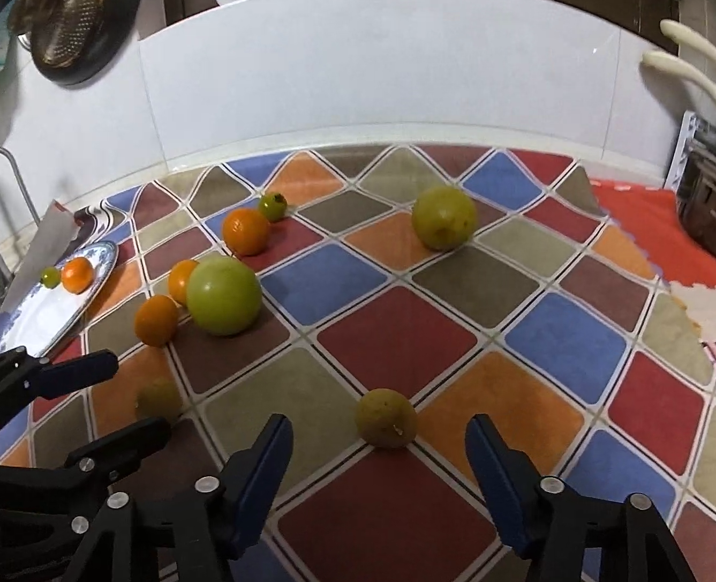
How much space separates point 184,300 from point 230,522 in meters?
0.18

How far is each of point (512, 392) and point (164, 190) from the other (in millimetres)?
428

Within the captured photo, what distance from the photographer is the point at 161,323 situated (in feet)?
0.60

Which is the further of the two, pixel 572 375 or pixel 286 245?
pixel 286 245

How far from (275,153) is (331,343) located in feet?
0.86

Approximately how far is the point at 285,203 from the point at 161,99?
235mm

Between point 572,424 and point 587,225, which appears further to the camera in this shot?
point 587,225

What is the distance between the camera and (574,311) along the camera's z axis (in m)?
0.18

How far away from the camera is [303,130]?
33.9 cm

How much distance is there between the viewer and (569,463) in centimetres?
11.5

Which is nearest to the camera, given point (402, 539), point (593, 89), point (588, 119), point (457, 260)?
point (402, 539)

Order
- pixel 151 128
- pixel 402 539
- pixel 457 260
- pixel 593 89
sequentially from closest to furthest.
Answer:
pixel 402 539
pixel 457 260
pixel 593 89
pixel 151 128

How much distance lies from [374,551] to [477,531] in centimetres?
4.3

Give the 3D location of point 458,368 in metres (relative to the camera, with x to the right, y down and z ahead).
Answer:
(0.052, 0.040, 0.162)

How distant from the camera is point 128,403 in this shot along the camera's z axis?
0.16 metres

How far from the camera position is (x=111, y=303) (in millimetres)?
243

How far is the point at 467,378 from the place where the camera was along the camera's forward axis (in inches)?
6.17

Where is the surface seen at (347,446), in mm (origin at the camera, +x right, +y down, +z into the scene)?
(-5, 69, 136)

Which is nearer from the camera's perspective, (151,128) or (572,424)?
(572,424)

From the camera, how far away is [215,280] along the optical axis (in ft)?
0.58

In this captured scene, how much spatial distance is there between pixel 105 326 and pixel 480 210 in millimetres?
344

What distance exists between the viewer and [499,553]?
91mm

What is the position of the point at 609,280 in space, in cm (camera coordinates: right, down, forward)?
(19.3, -1.4, 20.2)
